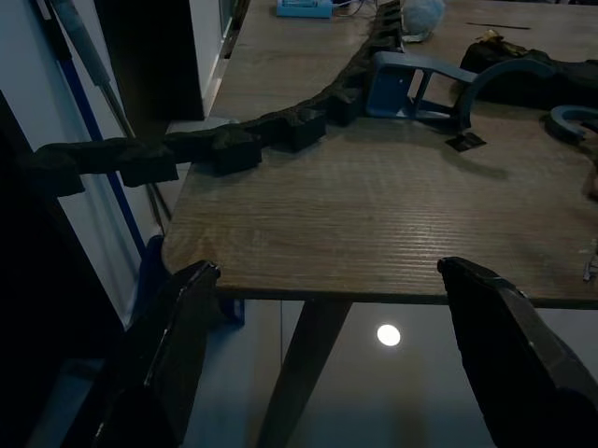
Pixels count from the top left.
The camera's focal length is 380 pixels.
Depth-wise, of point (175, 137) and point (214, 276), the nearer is point (214, 276).
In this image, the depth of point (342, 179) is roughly twenty-seven centimetres.
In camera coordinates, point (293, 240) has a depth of twenty-two centimetres.
